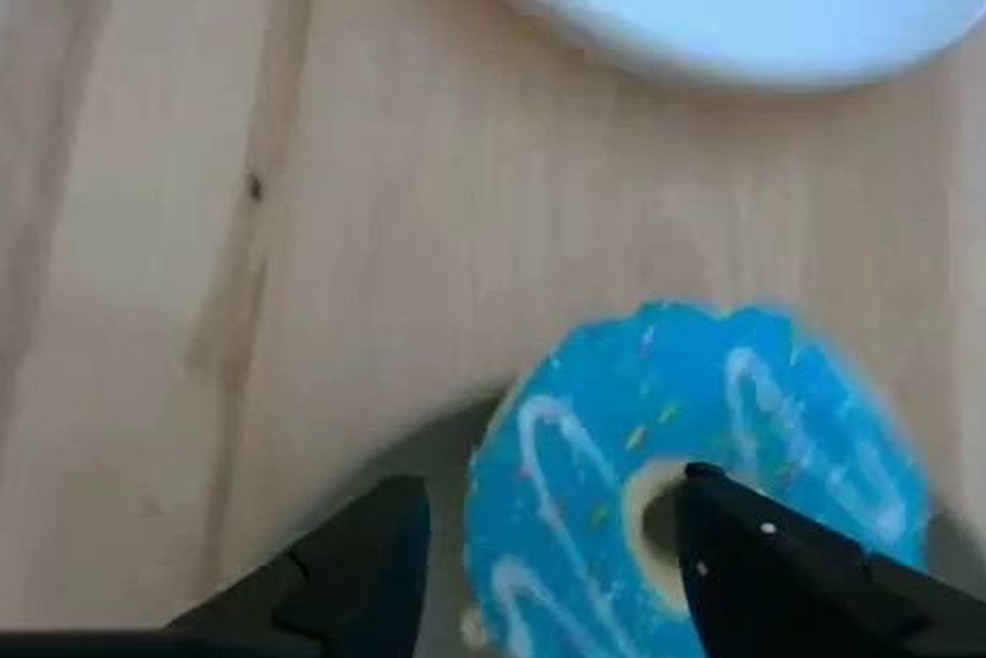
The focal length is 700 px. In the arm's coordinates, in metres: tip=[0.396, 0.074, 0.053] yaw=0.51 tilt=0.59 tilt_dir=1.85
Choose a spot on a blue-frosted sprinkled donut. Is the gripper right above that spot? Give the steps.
Blue-frosted sprinkled donut: at (679, 385)
Going straight down, the gripper lands at: (543, 490)
Offset right in the image ≈ 0.023 m
Offset up in the image ≈ 0.017 m
Image right, in the arm's axes = (cos(yaw), sin(yaw)) = (cos(0.51), sin(0.51)) = (0.873, 0.488)
Image up, in the arm's axes = (-sin(yaw), cos(yaw)) = (-0.488, 0.873)
Move = offset right × image right + offset up × image up = 0.023 × (0.873, 0.488) + 0.017 × (-0.488, 0.873) = (0.012, 0.026) m
New position = tip + move = (0.396, 0.074) + (0.012, 0.026) = (0.408, 0.100) m
Distance to move = √(0.012² + 0.026²) = 0.029 m
Lined up (within 0.02 m)? 0.029 ≥ 0.02, so no
